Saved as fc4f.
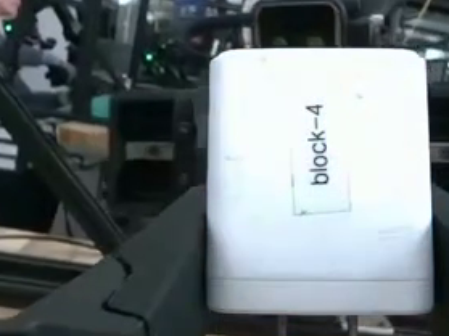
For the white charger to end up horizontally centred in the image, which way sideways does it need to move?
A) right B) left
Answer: B
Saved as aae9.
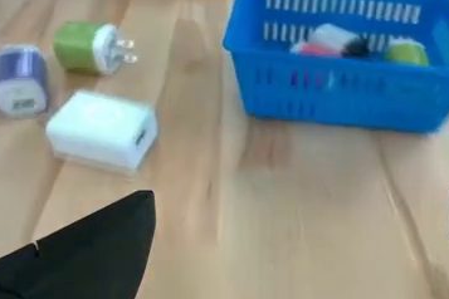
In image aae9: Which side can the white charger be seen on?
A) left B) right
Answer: A
